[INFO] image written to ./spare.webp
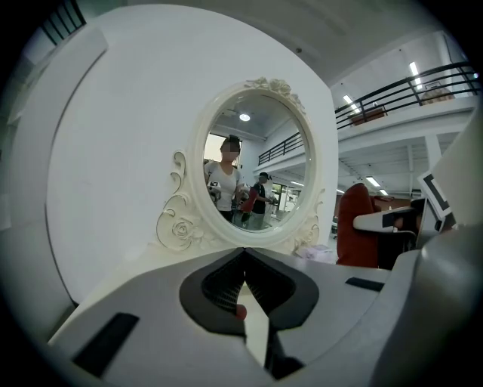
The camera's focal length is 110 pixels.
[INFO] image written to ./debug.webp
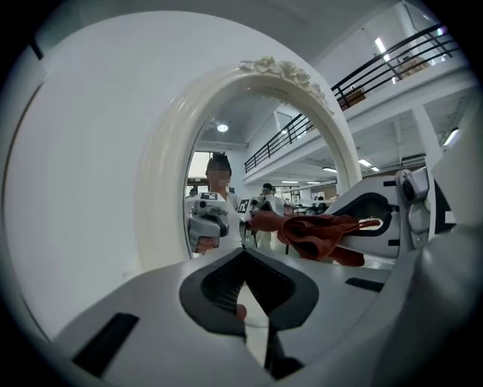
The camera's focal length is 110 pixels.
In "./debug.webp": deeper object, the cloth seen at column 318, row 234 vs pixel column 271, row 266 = cloth seen at column 318, row 234
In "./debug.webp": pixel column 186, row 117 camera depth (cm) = 11
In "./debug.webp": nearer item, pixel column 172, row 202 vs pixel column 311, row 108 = pixel column 172, row 202
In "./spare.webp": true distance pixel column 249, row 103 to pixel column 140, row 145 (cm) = 42
